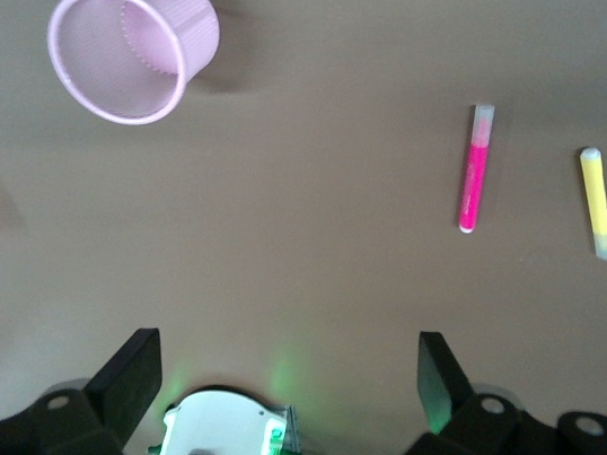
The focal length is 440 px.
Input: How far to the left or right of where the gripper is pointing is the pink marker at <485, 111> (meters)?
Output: Right 0.156 meters
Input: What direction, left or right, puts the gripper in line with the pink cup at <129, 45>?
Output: Left
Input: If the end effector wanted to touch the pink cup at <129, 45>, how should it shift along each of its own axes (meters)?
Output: Left 0.147 meters, then up 0.167 meters, then forward 0.216 meters
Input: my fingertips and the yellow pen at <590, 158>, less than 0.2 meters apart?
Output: No
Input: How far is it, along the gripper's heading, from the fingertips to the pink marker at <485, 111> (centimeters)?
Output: 22.3 centimeters
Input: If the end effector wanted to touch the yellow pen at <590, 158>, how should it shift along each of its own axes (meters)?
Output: Right 0.254 meters, then up 0.072 meters, then forward 0.231 meters
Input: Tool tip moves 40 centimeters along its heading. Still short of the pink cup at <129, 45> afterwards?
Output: No
